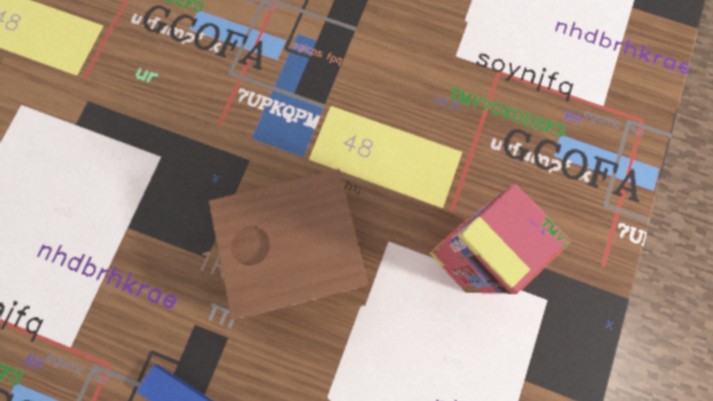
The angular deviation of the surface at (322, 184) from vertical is 90 degrees.
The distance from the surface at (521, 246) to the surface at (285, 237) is 156 millimetres.
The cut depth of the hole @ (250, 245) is 4 millimetres.
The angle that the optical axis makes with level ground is 79 degrees.
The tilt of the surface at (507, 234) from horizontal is 0 degrees.
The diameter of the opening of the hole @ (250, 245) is 27 millimetres.
